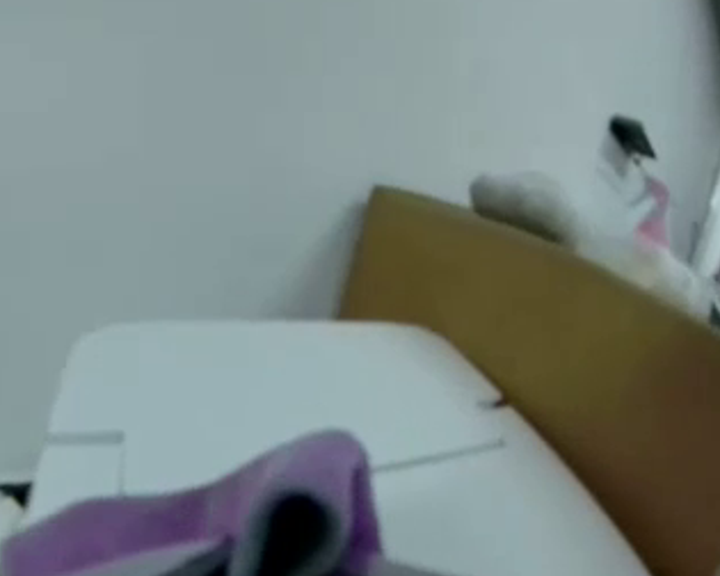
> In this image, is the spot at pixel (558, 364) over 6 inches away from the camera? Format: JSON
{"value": true}
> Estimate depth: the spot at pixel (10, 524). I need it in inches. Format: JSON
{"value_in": 11.2}
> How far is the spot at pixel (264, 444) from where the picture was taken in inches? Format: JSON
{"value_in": 7.5}
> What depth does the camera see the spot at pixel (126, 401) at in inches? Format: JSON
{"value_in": 7.1}
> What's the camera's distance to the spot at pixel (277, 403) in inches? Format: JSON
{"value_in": 9.1}
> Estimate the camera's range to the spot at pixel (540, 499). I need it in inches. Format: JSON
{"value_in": 9.0}
